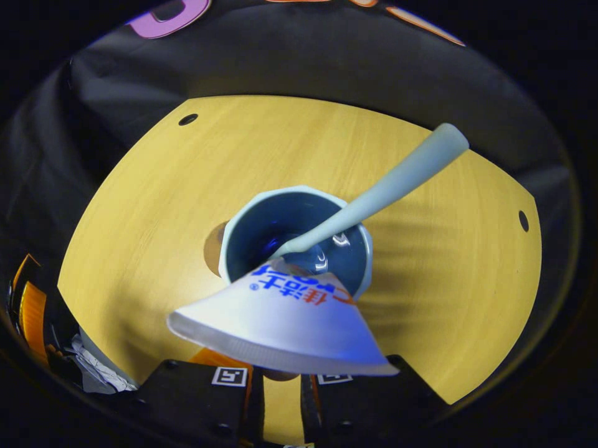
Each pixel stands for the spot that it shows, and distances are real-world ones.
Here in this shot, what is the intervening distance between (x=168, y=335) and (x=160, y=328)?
0.016m

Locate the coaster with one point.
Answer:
(214,249)

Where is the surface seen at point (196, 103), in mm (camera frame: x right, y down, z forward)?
(-263, -373, 392)

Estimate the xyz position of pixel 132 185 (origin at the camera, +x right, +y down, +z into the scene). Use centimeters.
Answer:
(-30.7, -8.7, 27.1)

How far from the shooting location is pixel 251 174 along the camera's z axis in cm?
26.0

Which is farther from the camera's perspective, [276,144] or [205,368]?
[276,144]

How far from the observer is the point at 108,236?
0.225 metres

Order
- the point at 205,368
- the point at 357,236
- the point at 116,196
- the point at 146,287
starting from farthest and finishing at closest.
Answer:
1. the point at 116,196
2. the point at 146,287
3. the point at 357,236
4. the point at 205,368

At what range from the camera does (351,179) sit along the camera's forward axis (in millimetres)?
249

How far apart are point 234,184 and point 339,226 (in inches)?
7.71

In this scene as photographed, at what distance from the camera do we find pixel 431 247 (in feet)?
0.666

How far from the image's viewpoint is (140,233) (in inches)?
8.91

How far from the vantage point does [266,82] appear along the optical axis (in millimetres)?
373

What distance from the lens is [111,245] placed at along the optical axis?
0.218 m

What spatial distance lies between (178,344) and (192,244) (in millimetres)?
144

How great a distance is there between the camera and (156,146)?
31.6 cm

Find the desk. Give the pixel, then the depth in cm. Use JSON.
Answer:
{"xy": [141, 205], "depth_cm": 24.8}

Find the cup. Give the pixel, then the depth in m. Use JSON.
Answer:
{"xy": [238, 239], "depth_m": 0.114}

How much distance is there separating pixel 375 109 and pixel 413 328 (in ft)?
1.488

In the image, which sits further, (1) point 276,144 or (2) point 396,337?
(1) point 276,144

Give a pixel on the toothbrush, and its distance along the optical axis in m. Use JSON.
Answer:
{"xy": [378, 193], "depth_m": 0.075}
